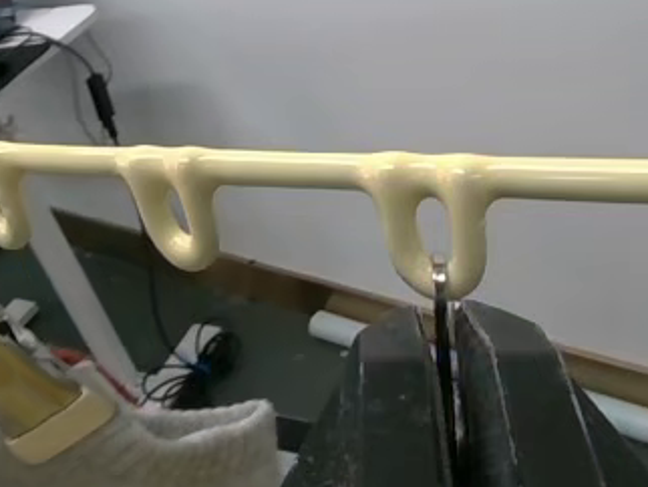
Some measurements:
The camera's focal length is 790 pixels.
(1) What's the depth to the surface at column 151, row 210?
Solution: 5.8 inches
(2) What's the z-distance of the surface at column 7, row 87 from the camera?
Solution: 37.8 inches
(3) Could you estimate how far the surface at column 415, row 403 is from the camera?
Solution: 2.9 inches
(4) From where the camera is, is the surface at column 9, row 238 the more distant one compared to the surface at column 461, row 182?
Solution: yep
(5) Who's closer to the camera, the surface at column 407, row 433 or the surface at column 1, row 230?
Solution: the surface at column 407, row 433
(6) Judging from the image, how far is the surface at column 1, row 230 from the surface at column 9, row 238?
Solution: 0.1 inches
